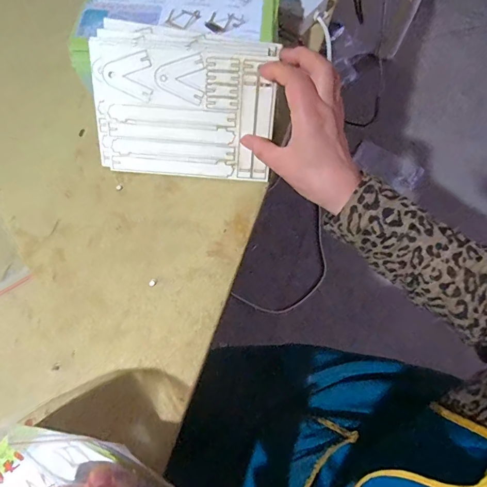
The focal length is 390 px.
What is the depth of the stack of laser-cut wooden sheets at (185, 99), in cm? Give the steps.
Edges: (93, 99), (275, 99)
Actual span ≈ 19.5 cm
Span in pixels = 275 - 93 = 182 px
Distance = focal length · actual span / span in pixels = 390 · 19.5 / 182 = 41.8 cm
